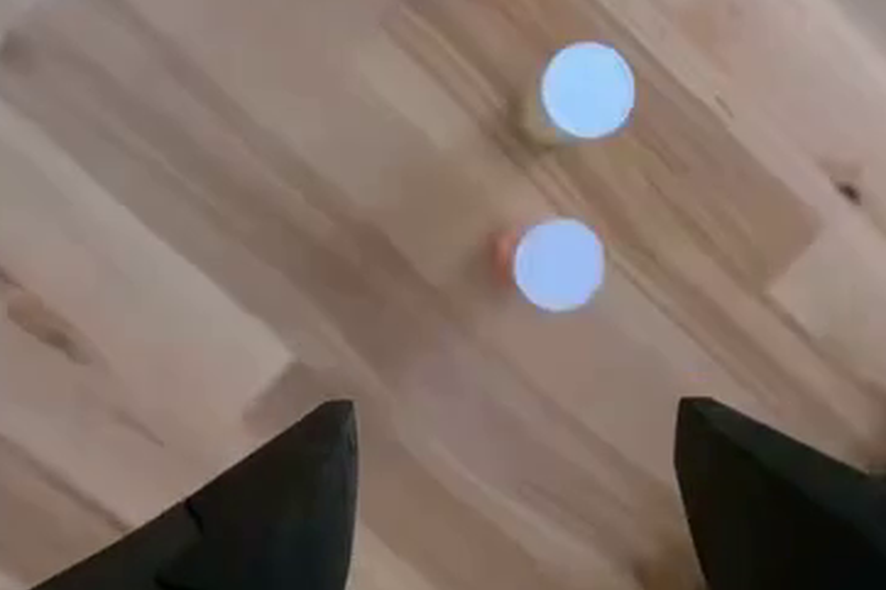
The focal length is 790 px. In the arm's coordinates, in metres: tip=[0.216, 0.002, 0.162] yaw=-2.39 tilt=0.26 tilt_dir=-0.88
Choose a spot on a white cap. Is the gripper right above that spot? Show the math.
White cap: pixel (561, 260)
Spot straight below the gripper: (476, 299)
Offset right in the picture ~ 0.021 m
Offset up in the picture ~ 0.017 m
Picture right, in the arm's axes = (cos(yaw), sin(yaw)) = (cos(-2.39), sin(-2.39)) = (-0.731, -0.683)
Picture up, in the arm's axes = (-sin(yaw), cos(yaw)) = (0.683, -0.731)
Move = offset right * picture right + offset up * picture up = 0.021 * (-0.731, -0.683) + 0.017 * (0.683, -0.731) = (-0.004, -0.027) m
New position = tip + move = (0.216, 0.002) + (-0.004, -0.027) = (0.212, -0.025) m
Length of the move = sqrt((-0.004)**2 + (-0.027)**2) = 0.027 m
Lined up (within 0.02 m)? 0.027 >= 0.02, so no
